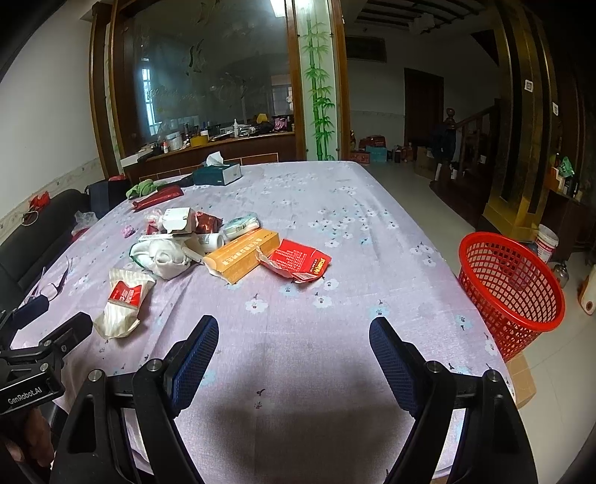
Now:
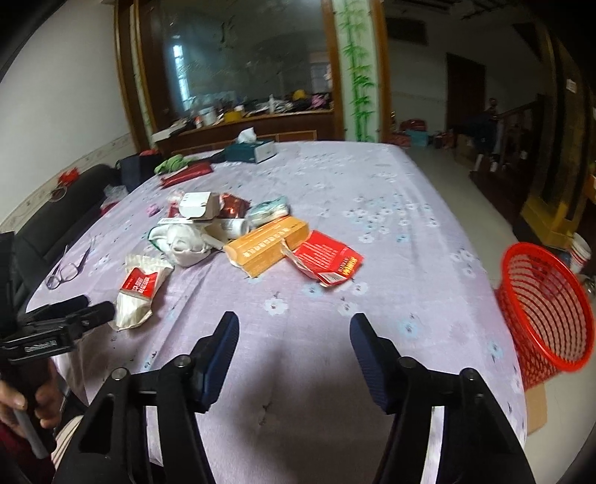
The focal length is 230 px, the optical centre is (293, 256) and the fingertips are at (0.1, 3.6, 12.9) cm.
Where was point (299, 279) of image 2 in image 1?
[275, 282]
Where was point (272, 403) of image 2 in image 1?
[265, 388]
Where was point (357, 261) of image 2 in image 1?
[325, 262]
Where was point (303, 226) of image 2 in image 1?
[274, 235]
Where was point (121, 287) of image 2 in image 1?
[109, 298]
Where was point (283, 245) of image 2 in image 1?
[258, 252]
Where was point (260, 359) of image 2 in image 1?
[248, 352]
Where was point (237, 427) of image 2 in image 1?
[235, 414]
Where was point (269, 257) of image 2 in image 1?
[245, 265]
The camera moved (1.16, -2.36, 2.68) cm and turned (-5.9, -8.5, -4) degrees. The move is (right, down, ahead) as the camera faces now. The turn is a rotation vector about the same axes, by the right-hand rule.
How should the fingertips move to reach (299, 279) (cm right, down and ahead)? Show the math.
Same point in image 1: (275, 282)
Lens distortion: small
Corrected for the turn = (275, 282) rotated by (5.9, 8.5, 4) degrees = (308, 258)
Shift in y = 258 − 279 = -21 px
Pixels from centre = 258 − 256 = 2 px
Depth = (focal length × move down − pixels from centre × move ahead) ÷ shift = (230 × (-2.36) − 2 × 2.68) ÷ (-21) = (-542.8 − 5.36) ÷ (-21) = -548.16 ÷ (-21) = 26.1 cm
Right of the camera = (x − centre x) × depth ÷ focal length = (299 − 293) × 26.1 ÷ 230 = 0.7 cm
Down from the camera = (y − centre y) × depth ÷ focal length = (279 − 256) × 26.1 ÷ 230 = 2.6 cm
From the fingertips = (right, down, depth) − fingertips = (0.7, 2.6, 26.1) − (0.1, 3.6, 12.9) = (0.6, -1.0, 13.2) cm
Would the fingertips close on that exact spot? no
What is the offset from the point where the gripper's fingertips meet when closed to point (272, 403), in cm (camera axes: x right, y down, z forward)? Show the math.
Same point in image 1: (265, 388)
Lens distortion: too large to triangulate
Estimated depth ≈ 15.2 cm
Right of the camera ≈ -1.6 cm
Down from the camera ≈ 11.4 cm
From the fingertips = (right, down, depth) − fingertips = (-1.6, 11.4, 15.2) − (0.1, 3.6, 12.9) = (-1.7, 7.8, 2.3) cm
Would the fingertips close on that exact spot? no
